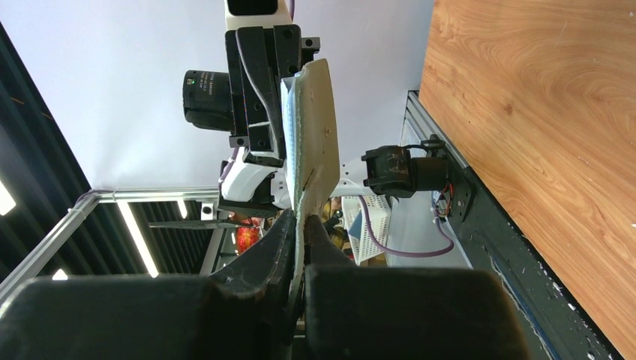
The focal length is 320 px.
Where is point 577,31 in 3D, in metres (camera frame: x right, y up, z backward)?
(0.248, 0.139, -0.301)

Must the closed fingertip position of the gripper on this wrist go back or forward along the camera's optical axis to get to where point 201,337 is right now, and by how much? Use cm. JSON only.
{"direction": "back", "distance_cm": 11.6}

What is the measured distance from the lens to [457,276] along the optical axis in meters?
0.034

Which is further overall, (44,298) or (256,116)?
(256,116)

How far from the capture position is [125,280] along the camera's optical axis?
3.4 cm

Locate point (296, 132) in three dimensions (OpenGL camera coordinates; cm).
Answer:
(-0.7, 1.8, -13.0)

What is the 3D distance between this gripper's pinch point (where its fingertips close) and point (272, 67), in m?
0.149

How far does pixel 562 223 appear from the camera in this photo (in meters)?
0.323

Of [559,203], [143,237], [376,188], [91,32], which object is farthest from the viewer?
[143,237]

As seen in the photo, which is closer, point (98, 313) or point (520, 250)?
point (98, 313)

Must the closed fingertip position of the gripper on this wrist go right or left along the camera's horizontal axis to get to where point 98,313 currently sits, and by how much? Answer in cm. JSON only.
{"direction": "left", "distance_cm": 1.6}

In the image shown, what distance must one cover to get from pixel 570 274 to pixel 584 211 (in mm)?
67

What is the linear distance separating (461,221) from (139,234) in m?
3.463

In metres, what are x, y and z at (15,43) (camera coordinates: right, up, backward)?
(-0.673, 0.302, -0.718)

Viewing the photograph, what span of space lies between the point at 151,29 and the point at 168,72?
0.096m

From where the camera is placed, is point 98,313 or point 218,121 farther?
point 218,121

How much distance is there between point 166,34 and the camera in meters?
0.714

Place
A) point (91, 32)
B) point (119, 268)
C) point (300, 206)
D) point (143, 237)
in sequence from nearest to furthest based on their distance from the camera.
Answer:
point (300, 206), point (91, 32), point (119, 268), point (143, 237)

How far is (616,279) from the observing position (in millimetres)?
268

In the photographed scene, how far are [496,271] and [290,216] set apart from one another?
0.406m

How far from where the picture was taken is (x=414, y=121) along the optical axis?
0.784 m

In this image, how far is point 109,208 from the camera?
9.822 feet

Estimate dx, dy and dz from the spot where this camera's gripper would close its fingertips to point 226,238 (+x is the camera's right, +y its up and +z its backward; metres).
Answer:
(-1.424, -0.960, -5.036)

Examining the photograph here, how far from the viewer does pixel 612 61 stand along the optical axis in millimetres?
267

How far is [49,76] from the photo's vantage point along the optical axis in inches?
30.06

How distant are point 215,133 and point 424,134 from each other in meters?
0.530

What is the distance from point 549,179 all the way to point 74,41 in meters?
0.930
